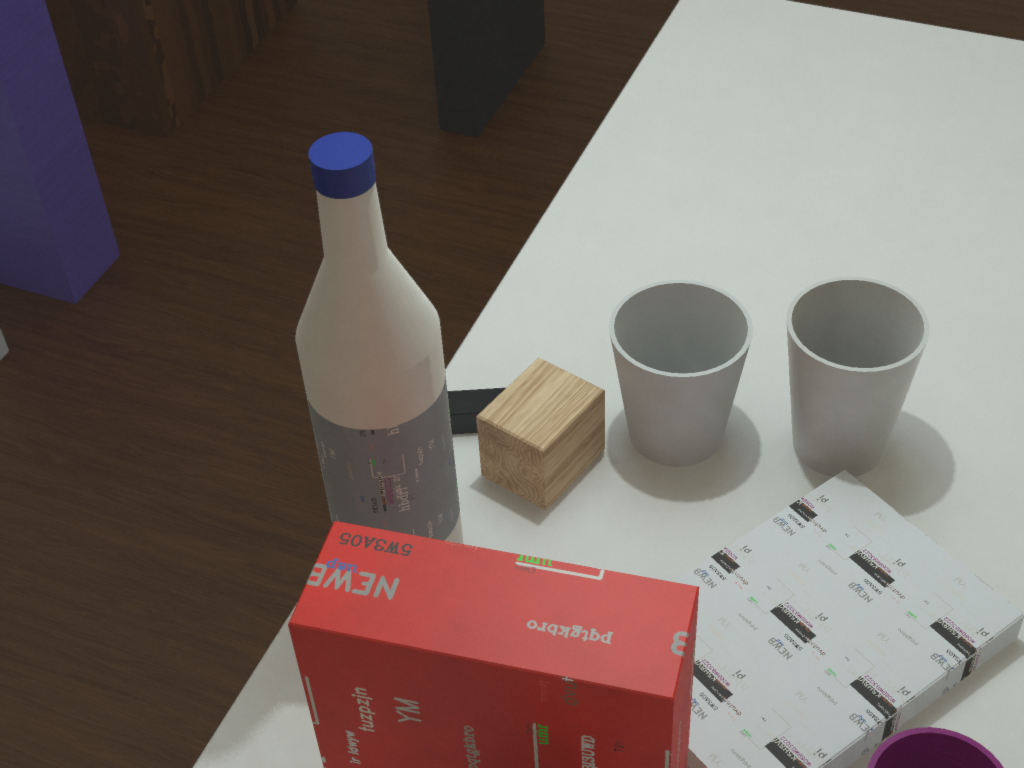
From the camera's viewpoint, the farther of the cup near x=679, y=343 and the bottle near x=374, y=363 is the cup.
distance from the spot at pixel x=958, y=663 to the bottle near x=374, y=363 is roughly 35.8 cm
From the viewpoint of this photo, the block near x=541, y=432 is 91.6 cm away.
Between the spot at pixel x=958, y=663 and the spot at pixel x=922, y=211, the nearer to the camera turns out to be the spot at pixel x=958, y=663.
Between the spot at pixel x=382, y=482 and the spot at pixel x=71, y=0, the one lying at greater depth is the spot at pixel x=71, y=0.
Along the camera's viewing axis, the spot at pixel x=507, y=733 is 66.4 cm out.
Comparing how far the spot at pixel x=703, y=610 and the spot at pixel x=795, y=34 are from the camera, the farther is the spot at pixel x=795, y=34.
